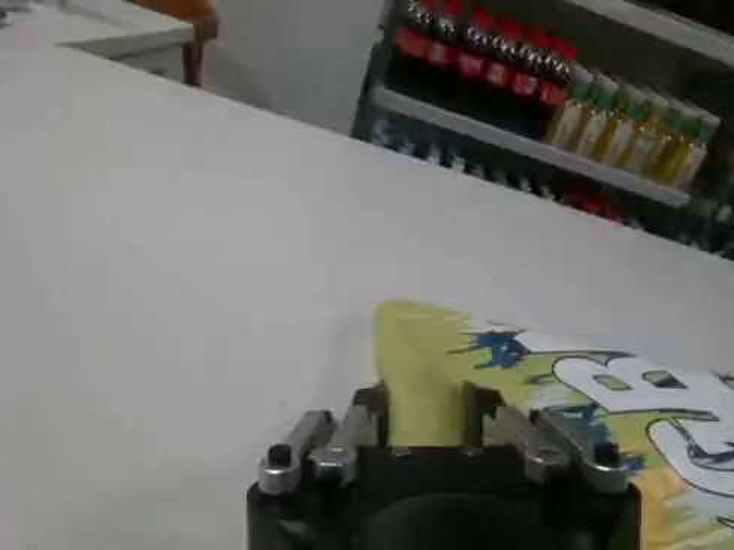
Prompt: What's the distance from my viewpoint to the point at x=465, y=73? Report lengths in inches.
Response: About 47.3 inches.

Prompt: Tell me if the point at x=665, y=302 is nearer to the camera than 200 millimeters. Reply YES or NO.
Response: NO.

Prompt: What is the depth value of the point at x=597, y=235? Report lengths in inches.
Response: Estimated at 21.0 inches.

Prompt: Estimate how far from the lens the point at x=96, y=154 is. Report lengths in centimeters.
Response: The camera is 36.5 centimeters from the point at x=96, y=154.

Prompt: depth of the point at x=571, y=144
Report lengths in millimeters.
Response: Approximately 1264 millimeters.

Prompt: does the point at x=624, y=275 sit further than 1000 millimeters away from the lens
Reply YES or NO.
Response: NO.

